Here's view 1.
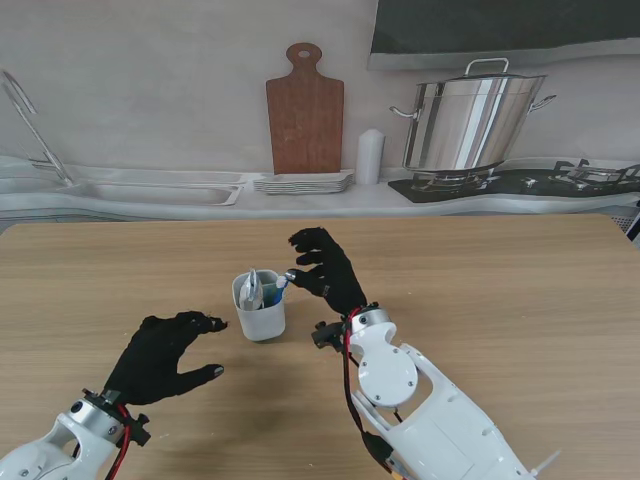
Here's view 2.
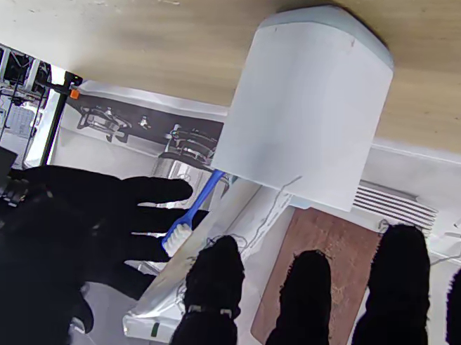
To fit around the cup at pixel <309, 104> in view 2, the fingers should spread 9 cm.
